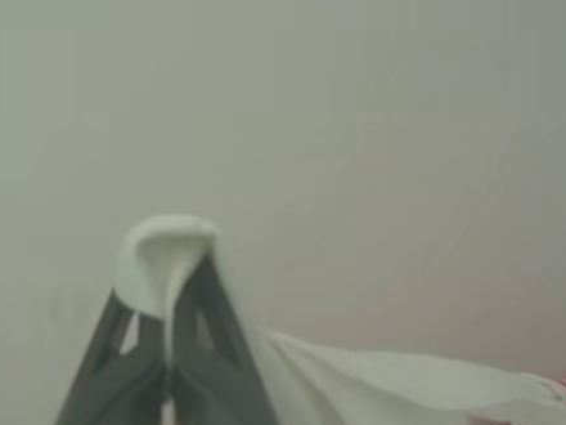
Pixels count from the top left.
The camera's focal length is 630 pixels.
how far is it the point at (349,80) to the point at (49,202)
A. 562 mm
B. 300 mm
C. 160 mm
D. 85 mm
C
Less than 100 mm between the lens and the point at (165,166)?
A. Yes
B. No
B
Pick the nearer of the point at (86,273) and the point at (389,326).
A. the point at (389,326)
B. the point at (86,273)
B
Could you check which is nearer to the camera, the point at (49,202) or the point at (387,263)?
A. the point at (387,263)
B. the point at (49,202)
B
Determine the distance from the point at (389,326) to the point at (165,166).
A. 253 mm
B. 151 mm
B
Looking at this photo, what's the depth of the point at (489,111)?
A. 382 mm
B. 2498 mm
C. 714 mm
D. 1335 mm
A
From the camera, how far is the point at (349,80)?
A. 326 mm
B. 184 mm
A
